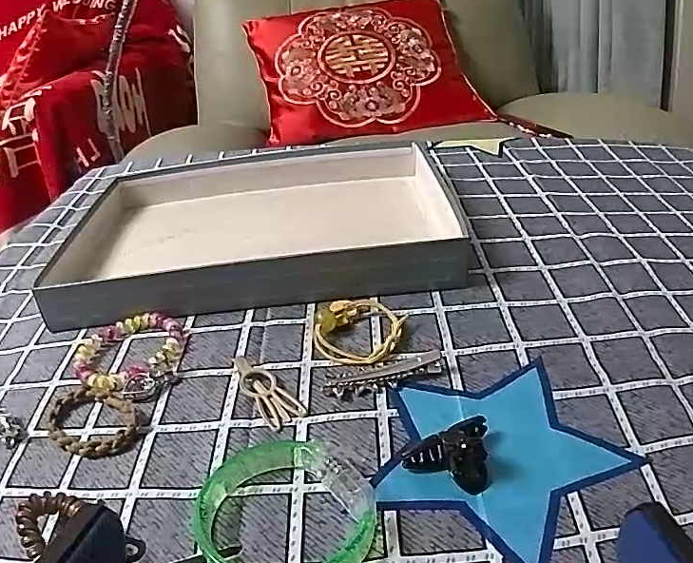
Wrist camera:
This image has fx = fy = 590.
Checking the spot at pixel <508, 207> against the checked tablecloth @ <669, 303>, the one with less depth is the checked tablecloth @ <669, 303>.
Checking the spot at pixel <380, 177> against the spot at pixel <241, 2>, the one with less depth is the spot at pixel <380, 177>.
Checking the spot at pixel <45, 453> against the spot at pixel <643, 494>, the one with less depth is the spot at pixel <643, 494>.
Checking the spot at pixel <95, 19> against the spot at pixel <190, 191>, the one with less depth is the spot at pixel <190, 191>.
